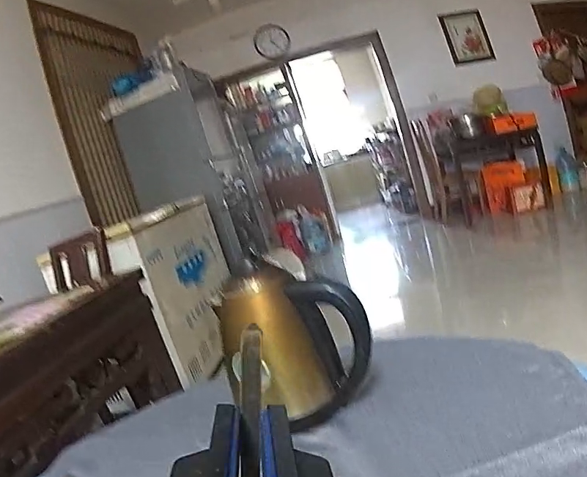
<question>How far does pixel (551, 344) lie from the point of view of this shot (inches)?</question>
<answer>63.7 in.</answer>
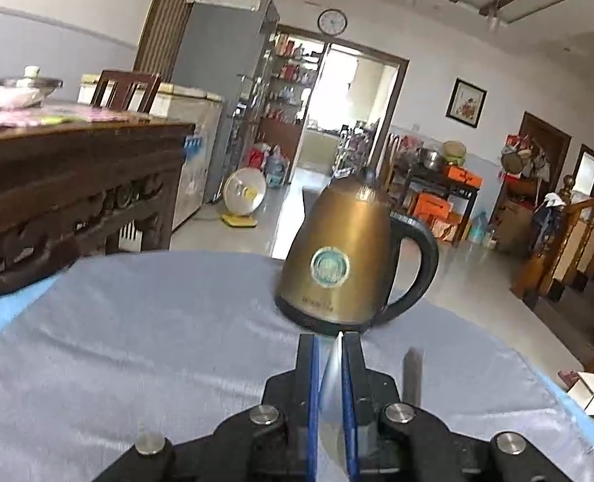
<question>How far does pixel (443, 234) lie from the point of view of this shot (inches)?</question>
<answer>159.6 in.</answer>
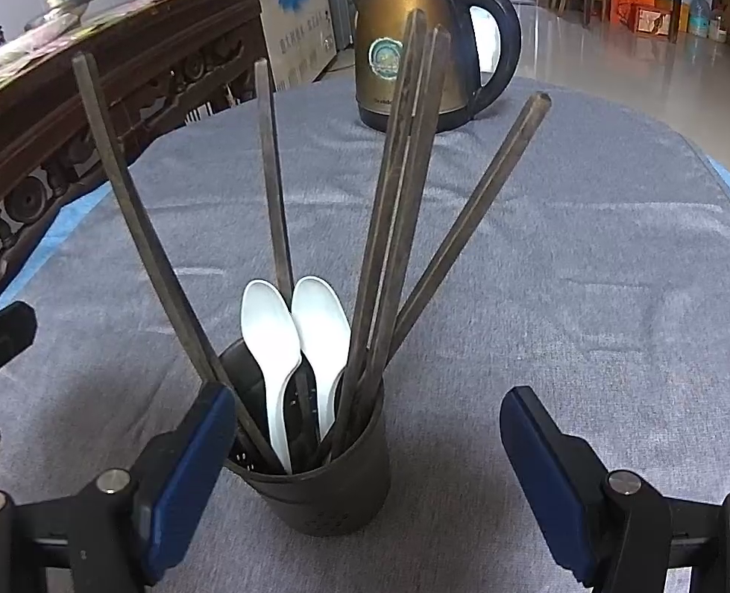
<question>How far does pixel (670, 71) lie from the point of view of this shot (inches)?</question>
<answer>88.8 in.</answer>
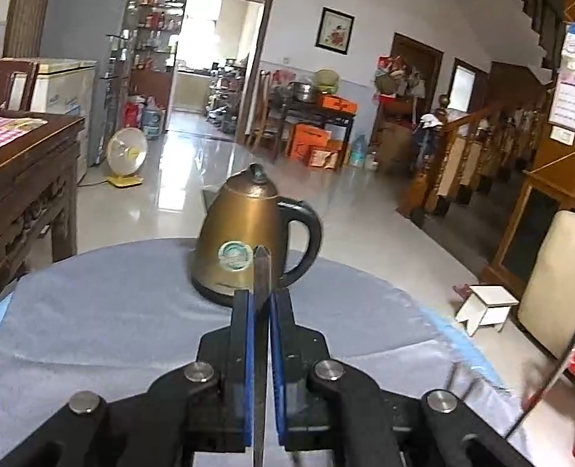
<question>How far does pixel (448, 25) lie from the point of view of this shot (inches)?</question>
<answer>178.1 in.</answer>
